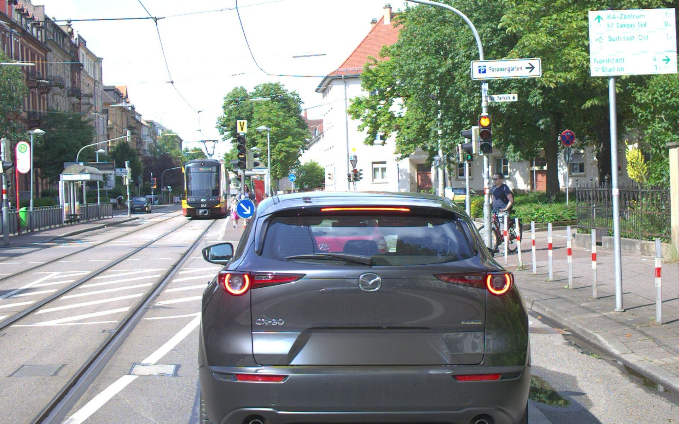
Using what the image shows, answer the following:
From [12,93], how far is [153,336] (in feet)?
193

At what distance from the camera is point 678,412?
8.86 metres

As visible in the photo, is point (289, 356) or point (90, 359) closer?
point (289, 356)

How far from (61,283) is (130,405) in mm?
12412

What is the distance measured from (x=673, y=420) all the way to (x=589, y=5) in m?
31.3

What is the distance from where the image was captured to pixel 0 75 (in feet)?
223

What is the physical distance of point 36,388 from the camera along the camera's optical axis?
372 inches

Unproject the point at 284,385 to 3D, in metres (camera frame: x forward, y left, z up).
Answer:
(5.99, 0.26, -0.87)

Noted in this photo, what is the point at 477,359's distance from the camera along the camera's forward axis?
605 centimetres

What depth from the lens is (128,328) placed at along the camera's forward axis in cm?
1352

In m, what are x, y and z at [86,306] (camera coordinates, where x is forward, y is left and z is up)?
(16.31, 3.37, -1.32)

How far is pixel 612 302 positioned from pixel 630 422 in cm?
743

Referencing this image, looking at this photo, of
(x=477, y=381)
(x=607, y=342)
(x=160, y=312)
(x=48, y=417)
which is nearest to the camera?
(x=477, y=381)

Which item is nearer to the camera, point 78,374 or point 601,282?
point 78,374

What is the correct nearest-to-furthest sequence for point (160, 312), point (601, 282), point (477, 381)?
1. point (477, 381)
2. point (160, 312)
3. point (601, 282)

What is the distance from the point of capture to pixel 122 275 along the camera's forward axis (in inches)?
887

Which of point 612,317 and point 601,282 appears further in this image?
point 601,282

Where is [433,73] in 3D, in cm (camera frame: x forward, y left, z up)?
(4605, -365, 506)

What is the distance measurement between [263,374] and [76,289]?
1396 centimetres

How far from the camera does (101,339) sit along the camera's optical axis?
495 inches

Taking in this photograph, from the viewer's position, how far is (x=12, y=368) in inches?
417

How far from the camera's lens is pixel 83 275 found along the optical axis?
75.2 feet

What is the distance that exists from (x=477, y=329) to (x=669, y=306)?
9.22 metres
